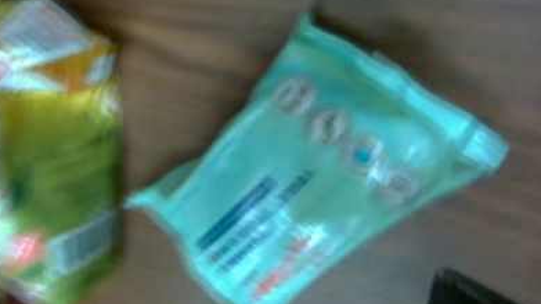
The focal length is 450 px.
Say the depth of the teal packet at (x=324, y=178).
156 millimetres
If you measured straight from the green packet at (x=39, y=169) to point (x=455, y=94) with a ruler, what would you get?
161 millimetres
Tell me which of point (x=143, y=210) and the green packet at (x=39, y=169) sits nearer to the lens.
the green packet at (x=39, y=169)
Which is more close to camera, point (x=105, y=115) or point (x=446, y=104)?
point (x=446, y=104)
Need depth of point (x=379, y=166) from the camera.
153 millimetres
